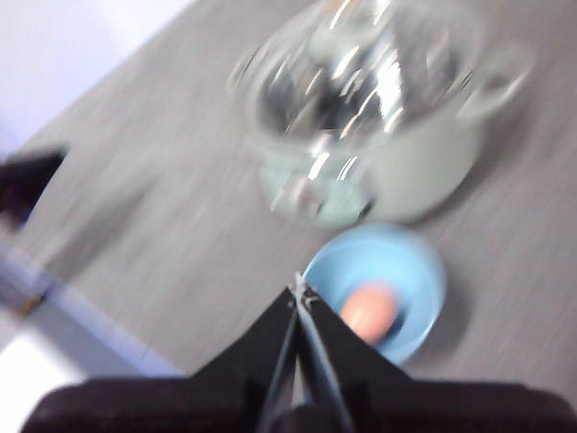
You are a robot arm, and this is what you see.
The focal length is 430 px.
depth from camera for the egg
Answer in cm. (Use "skip" if it's out of view.) 36
